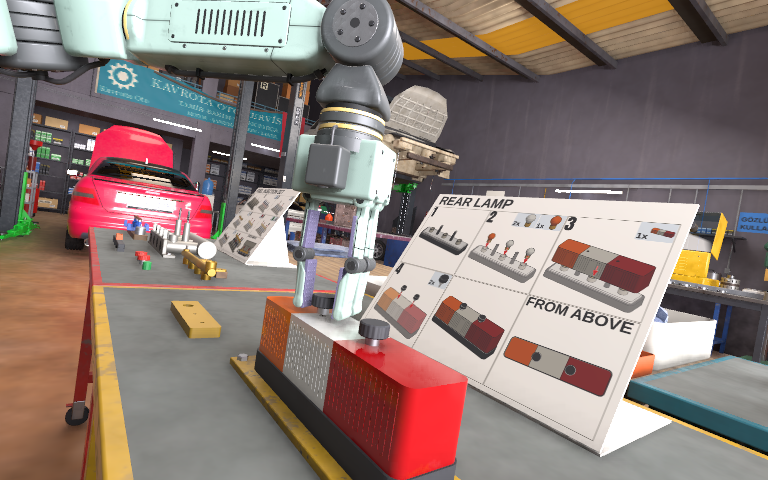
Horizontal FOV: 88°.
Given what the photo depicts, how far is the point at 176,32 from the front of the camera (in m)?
0.40

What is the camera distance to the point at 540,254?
556mm

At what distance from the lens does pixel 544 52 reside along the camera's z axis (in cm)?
735.7

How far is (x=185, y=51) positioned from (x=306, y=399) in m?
0.35

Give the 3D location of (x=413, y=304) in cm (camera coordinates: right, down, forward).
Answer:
(4.8, 10.5, 65.3)

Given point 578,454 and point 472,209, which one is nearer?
point 578,454

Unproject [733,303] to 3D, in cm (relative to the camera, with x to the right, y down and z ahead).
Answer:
(281.7, 51.2, 323.9)

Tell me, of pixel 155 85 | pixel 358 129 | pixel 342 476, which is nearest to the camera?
pixel 342 476

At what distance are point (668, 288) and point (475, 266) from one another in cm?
385.5

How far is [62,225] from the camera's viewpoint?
27.638 feet

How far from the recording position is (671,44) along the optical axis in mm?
6414

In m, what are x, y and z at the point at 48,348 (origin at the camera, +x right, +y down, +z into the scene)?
(-1.962, 0.635, 2.351)

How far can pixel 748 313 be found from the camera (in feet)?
17.90

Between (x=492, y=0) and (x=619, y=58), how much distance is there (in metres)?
2.79

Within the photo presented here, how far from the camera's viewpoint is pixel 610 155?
7.12 meters

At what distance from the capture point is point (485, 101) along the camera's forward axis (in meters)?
9.54

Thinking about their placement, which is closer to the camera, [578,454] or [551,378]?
[578,454]

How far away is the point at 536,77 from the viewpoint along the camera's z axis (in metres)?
8.37

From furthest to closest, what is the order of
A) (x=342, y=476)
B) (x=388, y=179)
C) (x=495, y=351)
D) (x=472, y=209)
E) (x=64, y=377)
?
(x=64, y=377) > (x=472, y=209) > (x=495, y=351) > (x=388, y=179) > (x=342, y=476)

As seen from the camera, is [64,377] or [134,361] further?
[64,377]

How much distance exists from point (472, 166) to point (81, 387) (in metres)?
9.01

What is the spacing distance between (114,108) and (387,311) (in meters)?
11.21

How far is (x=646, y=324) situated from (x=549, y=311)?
0.341 feet
